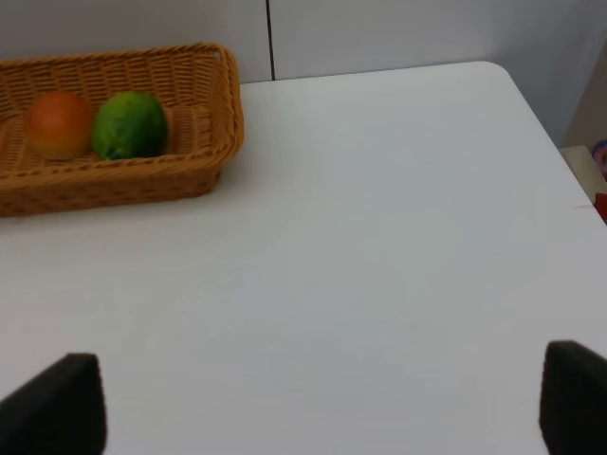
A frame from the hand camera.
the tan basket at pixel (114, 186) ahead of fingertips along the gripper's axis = 37 centimetres
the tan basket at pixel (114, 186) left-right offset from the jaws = left by 16 centimetres
